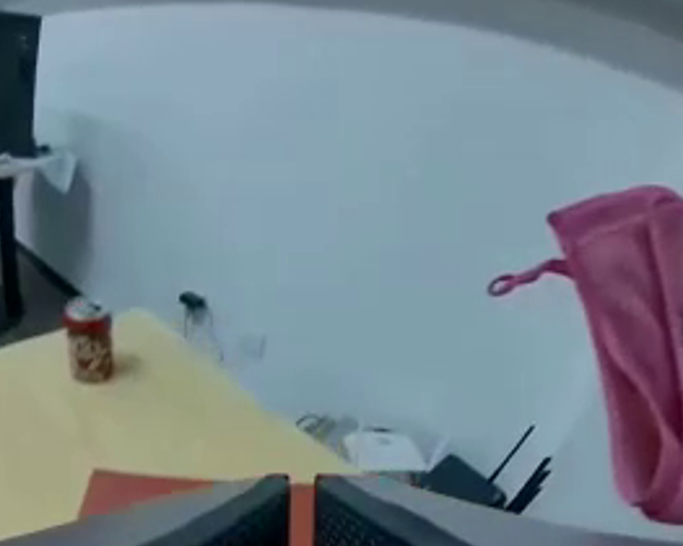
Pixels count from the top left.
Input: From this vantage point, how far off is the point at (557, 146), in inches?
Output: 29.3in.
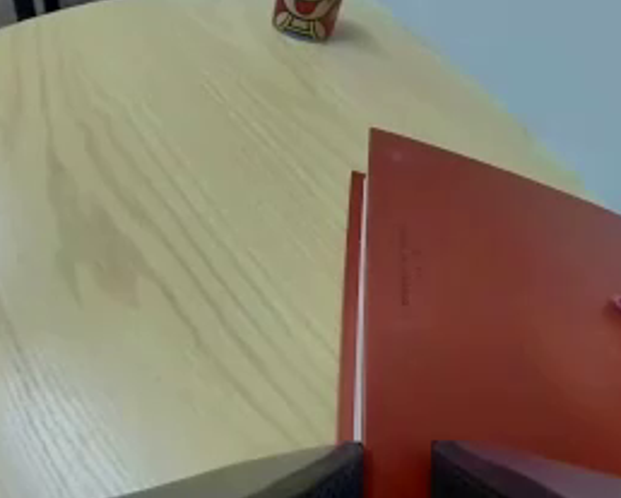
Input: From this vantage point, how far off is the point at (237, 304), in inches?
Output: 5.9in.
